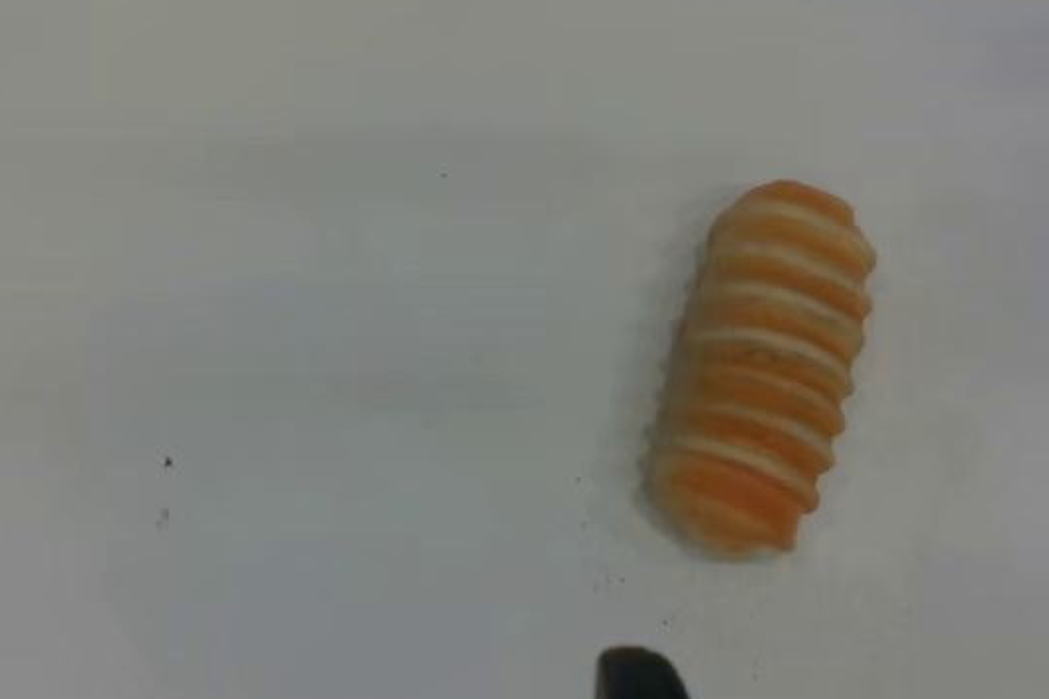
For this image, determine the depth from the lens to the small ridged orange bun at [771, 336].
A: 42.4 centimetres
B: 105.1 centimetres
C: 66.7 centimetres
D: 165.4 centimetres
A
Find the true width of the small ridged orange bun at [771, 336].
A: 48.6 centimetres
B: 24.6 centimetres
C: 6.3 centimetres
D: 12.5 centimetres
C
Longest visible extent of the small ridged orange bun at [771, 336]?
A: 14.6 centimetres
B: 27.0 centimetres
A
